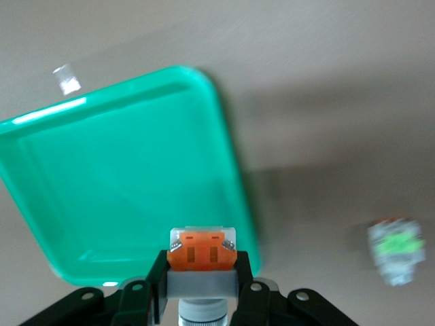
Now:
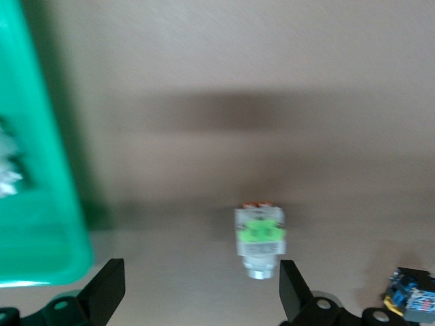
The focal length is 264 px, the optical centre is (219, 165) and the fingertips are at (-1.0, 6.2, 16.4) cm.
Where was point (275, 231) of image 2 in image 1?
[415, 241]
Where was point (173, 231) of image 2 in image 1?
[315, 243]
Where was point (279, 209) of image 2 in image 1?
[413, 222]
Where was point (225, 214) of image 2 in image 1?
[361, 228]
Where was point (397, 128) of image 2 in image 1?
out of view
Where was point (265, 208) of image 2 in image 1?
[400, 222]
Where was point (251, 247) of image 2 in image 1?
[392, 255]
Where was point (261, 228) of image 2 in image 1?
[400, 239]
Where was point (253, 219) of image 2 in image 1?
[392, 233]
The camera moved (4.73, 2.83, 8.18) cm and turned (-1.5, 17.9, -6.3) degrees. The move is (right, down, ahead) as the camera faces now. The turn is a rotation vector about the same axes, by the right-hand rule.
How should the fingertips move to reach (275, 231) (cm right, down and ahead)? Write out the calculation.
Match in image 1: (415, 241)
Lens distortion: small
With the camera's turn undone = (415, 241) rotated by (1.5, -17.9, 6.3) degrees = (300, 237)
Shift in x = 300 − 275 = 25 px
Pixels from centre = 300 − 219 = 81 px
Depth = (focal length × move right − pixels from centre × move ahead) ÷ shift = (264 × 4.73 − 81 × 8.18) ÷ 25 = (1248.72 − 662.58) ÷ 25 = 586.14 ÷ 25 = 23.4 cm
Right of the camera = (x − centre x) × depth ÷ focal length = (275 − 219) × 23.4 ÷ 264 = 5.0 cm
Down from the camera = (y − centre y) × depth ÷ focal length = (231 − 165) × 23.4 ÷ 264 = 5.8 cm
Offset = (right, down, depth) − fingertips = (5.0, 5.8, 23.4) − (-1.0, 6.2, 16.4) = (6.0, -0.4, 7.0) cm
If I closed now, would that point be between the fingertips? no
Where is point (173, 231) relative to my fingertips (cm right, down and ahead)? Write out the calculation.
Match in image 1: (315, 243)
Lens distortion: small
With the camera's turn undone = (315, 243) rotated by (1.5, -17.9, 6.3) degrees = (220, 236)
Shift in x = 220 − 173 = 47 px
Pixels from centre = 220 − 219 = 1 px
Depth = (focal length × move right − pixels from centre × move ahead) ÷ shift = (264 × 4.73 − 1 × 8.18) ÷ 47 = (1248.72 − 8.18) ÷ 47 = 1240.54 ÷ 47 = 26.4 cm
Right of the camera = (x − centre x) × depth ÷ focal length = (173 − 219) × 26.4 ÷ 264 = -4.6 cm
Down from the camera = (y − centre y) × depth ÷ focal length = (231 − 165) × 26.4 ÷ 264 = 6.6 cm
Offset = (right, down, depth) − fingertips = (-4.6, 6.6, 26.4) − (-1.0, 6.2, 16.4) = (-3.6, 0.4, 10.0) cm
If I closed now, would that point be between the fingertips? no
